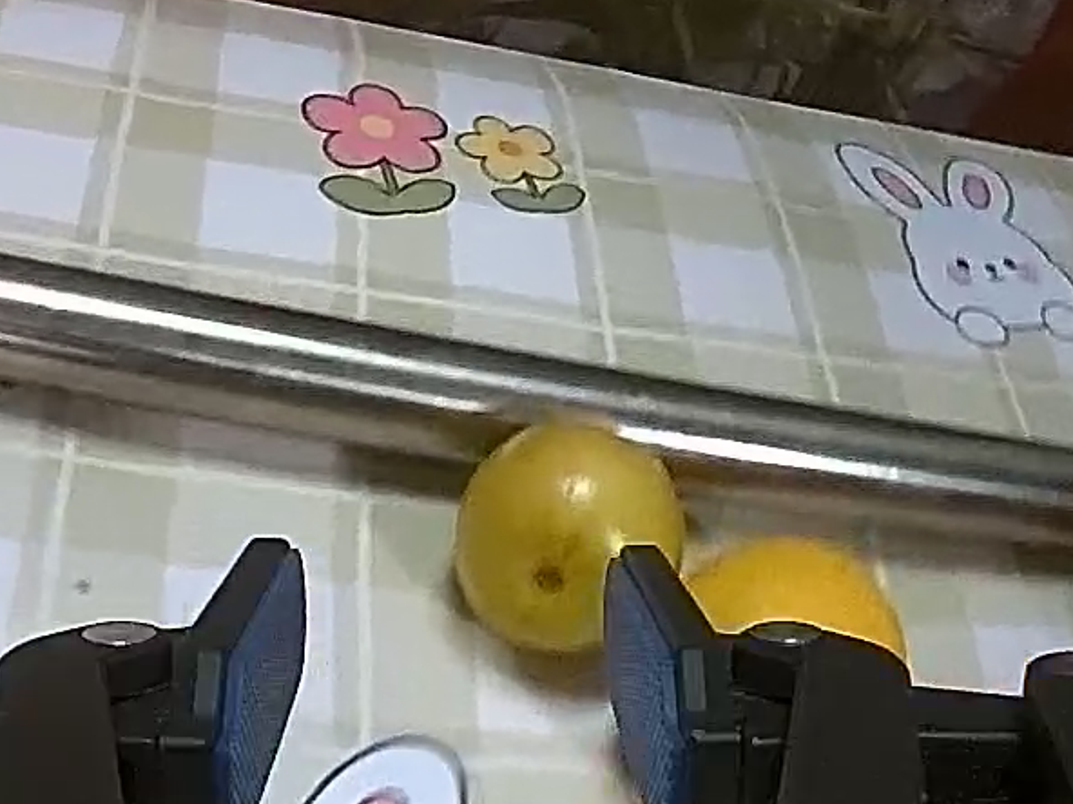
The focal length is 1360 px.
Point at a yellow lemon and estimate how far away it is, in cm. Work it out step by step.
Position in the image: (568, 495)
Edge pixels: (477, 615), (644, 452)
Size in the image = sqrt((644 - 477)**2 + (615 - 452)**2) = 233 px
Actual size ~ 4.7 cm
Distance = focal length * actual size / size in the image = 1360 * 4.7 / 233 = 27.4 cm
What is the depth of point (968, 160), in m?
0.470
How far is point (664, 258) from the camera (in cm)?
38.0
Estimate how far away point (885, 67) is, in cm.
68.3
